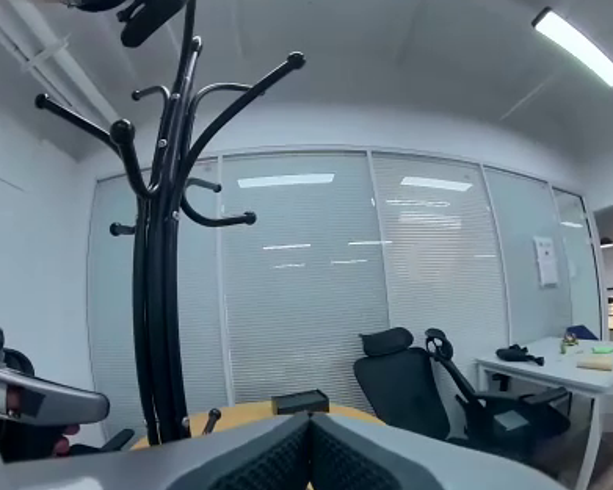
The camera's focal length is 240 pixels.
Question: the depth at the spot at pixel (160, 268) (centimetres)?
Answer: approx. 24 centimetres

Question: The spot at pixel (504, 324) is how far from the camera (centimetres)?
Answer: approx. 142 centimetres

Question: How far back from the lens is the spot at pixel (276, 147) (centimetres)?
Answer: approx. 168 centimetres

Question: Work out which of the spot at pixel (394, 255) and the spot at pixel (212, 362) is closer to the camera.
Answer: the spot at pixel (212, 362)

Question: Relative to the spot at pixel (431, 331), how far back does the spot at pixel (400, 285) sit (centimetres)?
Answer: approx. 20 centimetres

